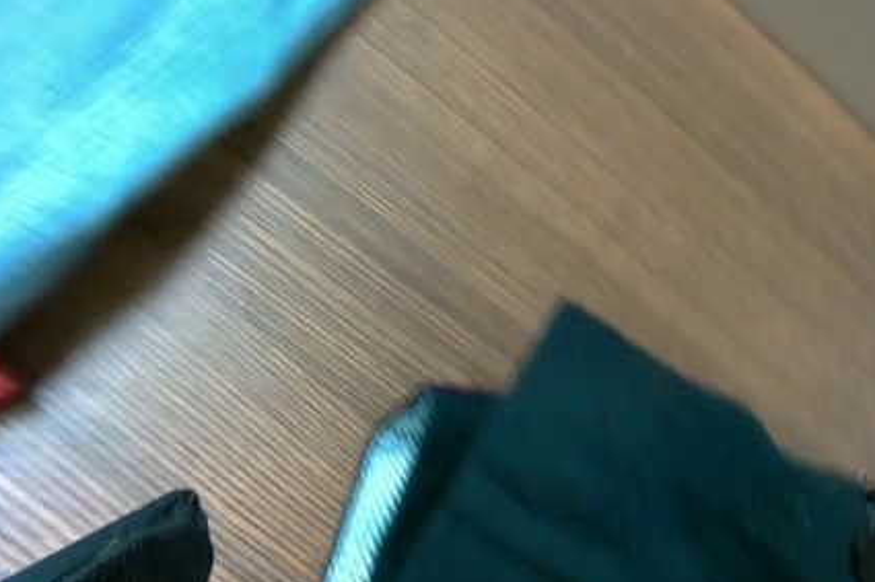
Query: Sideways move to line up with the pale lining strip located at 363,533, please. [millimetres]
Result: Left 47 mm
Query: In the gripper's own frame, what's the up/down move from the current aim to the denim located at 64,85, in millimetres?
Result: Up 44 mm
Query: Project the fingertip-to-shorts located at 641,515 vector onto the approach axis: how long is it, in millimetres?
Result: 95 mm
Query: Give the lateral move that would center the gripper on the shorts located at 641,515. [millimetres]
Result: Right 34 mm
Query: find the forward offset of the denim located at 64,85 from the fingertips along the gripper's pointing direction
[millimetres]
Result: 107 mm
